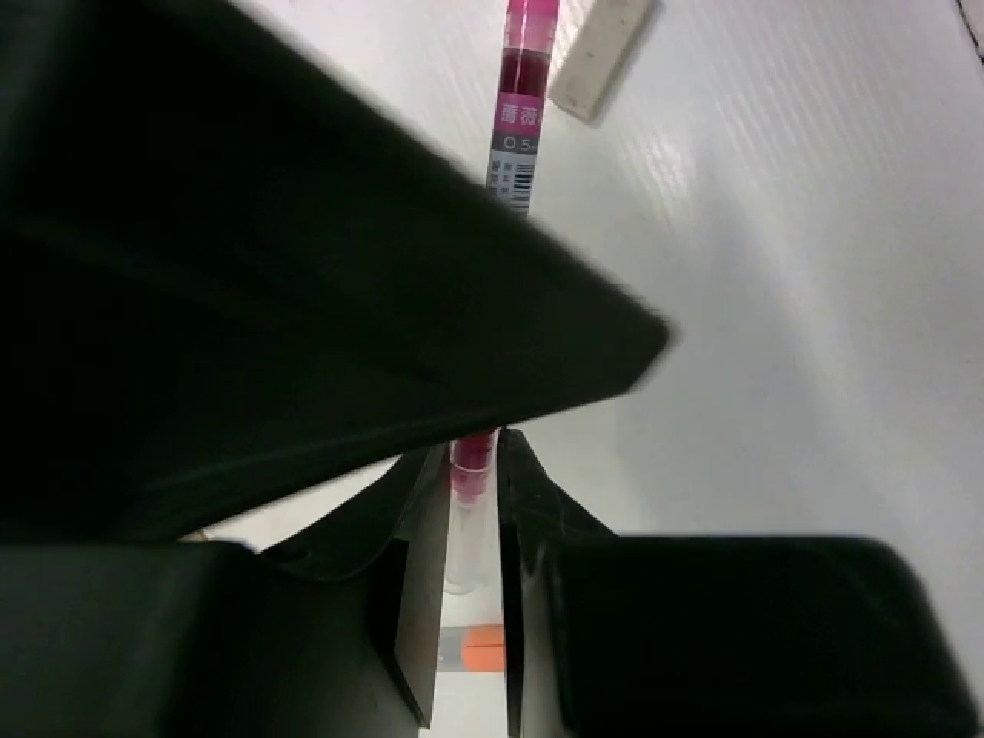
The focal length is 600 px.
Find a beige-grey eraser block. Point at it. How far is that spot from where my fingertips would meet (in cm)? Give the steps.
Where the fingertips would meet: at (470, 444), depth ≈ 14.9 cm
Beige-grey eraser block: at (612, 23), depth ≈ 24.1 cm
Ahead = object depth - fingertip depth = 24.1 - 14.9 = 9.2 cm
Right of the fingertips ≈ 5.3 cm
Down from the fingertips ≈ -15.8 cm
Distance = sqrt(ahead^2 + right^2 + down^2) = sqrt(9.2^2 + 5.3^2 + (-15.8)^2) = 19.0 cm
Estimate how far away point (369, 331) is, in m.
0.073
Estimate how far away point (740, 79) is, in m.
0.236
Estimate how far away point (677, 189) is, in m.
0.253
